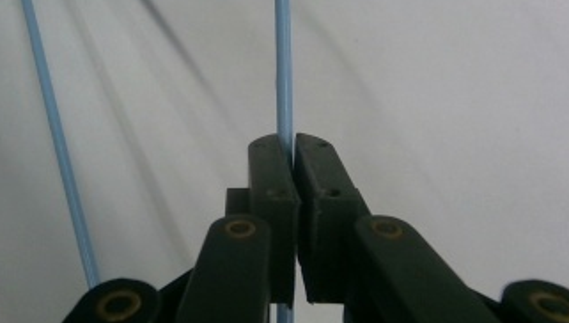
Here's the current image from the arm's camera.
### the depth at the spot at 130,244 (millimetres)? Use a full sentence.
The estimated depth of the spot at 130,244 from the camera is 168 mm.

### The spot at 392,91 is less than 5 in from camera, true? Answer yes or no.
no

